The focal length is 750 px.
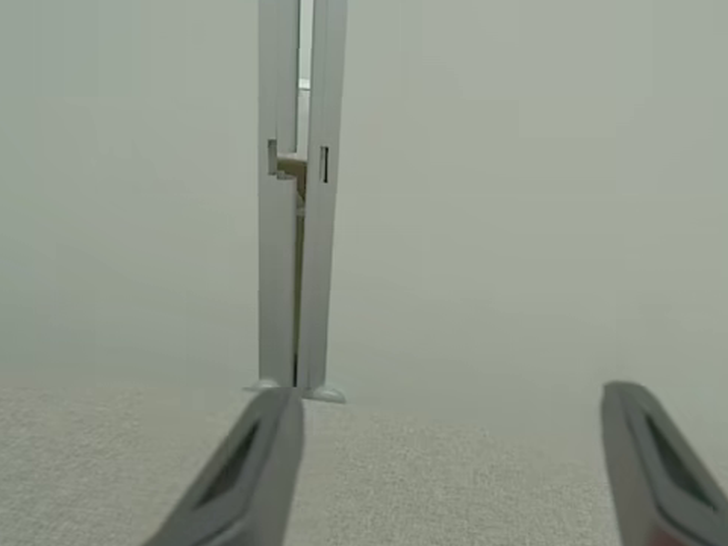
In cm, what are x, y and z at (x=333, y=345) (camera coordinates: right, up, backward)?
(-3.2, -8.1, -82.5)

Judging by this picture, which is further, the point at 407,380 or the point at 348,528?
the point at 407,380

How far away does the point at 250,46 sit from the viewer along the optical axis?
2.454 feet

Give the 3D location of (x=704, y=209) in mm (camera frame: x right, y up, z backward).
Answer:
(338, 63, -724)

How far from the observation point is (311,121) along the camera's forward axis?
0.76 m

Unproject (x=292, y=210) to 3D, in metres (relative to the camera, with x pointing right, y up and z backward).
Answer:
(-0.071, 0.062, -0.790)

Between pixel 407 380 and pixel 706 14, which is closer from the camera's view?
pixel 706 14

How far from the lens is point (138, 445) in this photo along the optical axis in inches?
17.06

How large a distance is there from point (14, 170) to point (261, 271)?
27.7 cm

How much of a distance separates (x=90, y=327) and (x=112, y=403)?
399 millimetres

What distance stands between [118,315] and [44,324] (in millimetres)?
90

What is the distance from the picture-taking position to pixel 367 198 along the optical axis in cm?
77.4

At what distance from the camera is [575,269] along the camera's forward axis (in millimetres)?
760

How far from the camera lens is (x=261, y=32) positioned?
74.3cm

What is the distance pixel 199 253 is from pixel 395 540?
1.688ft

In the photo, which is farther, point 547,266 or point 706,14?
point 547,266

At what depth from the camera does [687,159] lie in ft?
2.34

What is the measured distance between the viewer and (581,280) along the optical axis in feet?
2.50

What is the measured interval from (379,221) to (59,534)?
491 mm

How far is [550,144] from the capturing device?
2.398 ft

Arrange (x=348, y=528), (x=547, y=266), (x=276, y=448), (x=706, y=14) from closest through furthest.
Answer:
(x=276, y=448), (x=348, y=528), (x=706, y=14), (x=547, y=266)

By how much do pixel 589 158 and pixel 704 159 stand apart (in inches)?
4.34

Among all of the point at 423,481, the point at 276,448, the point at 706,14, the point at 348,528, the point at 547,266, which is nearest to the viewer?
the point at 276,448
